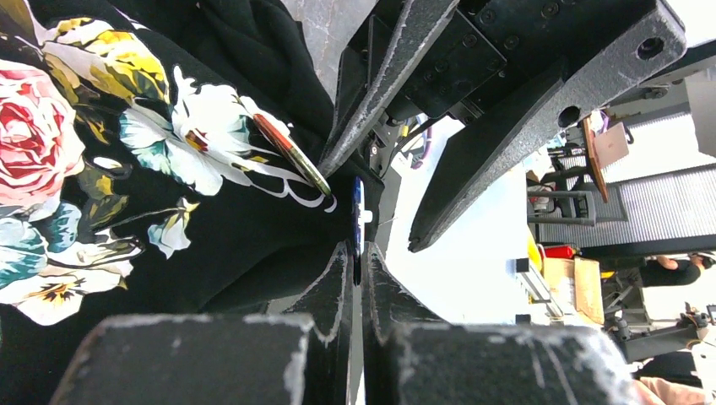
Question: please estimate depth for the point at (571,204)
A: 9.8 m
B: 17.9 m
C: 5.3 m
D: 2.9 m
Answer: D

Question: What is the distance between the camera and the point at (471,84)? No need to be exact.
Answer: 0.2 m.

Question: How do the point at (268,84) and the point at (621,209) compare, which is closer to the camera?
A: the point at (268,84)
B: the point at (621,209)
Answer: A

